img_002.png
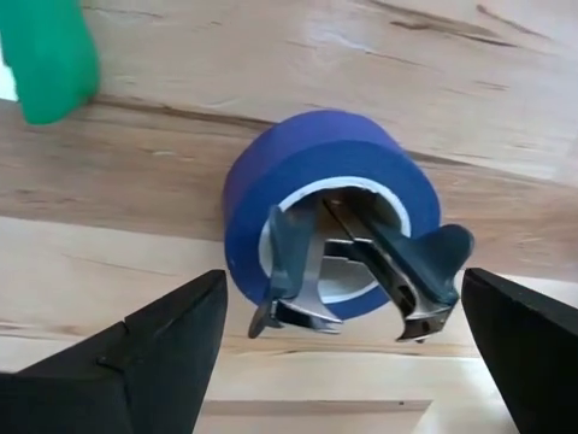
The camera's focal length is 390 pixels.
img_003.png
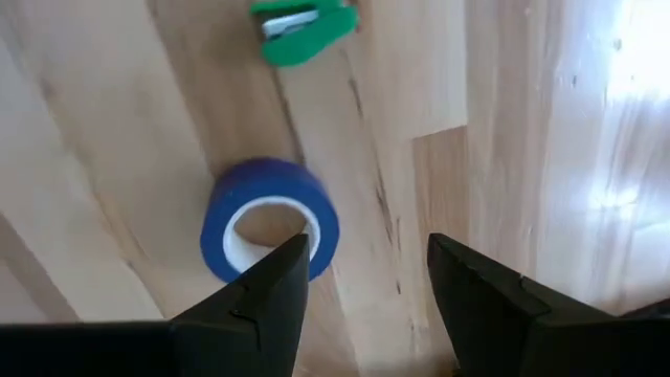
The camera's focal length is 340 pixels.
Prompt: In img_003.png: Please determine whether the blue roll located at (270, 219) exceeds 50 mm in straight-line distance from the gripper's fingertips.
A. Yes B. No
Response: A

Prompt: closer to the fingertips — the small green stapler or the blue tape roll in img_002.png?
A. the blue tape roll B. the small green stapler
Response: A

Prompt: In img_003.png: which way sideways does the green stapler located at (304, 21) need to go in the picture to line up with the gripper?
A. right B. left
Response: A

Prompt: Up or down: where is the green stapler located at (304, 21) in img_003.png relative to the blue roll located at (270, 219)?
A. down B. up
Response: B

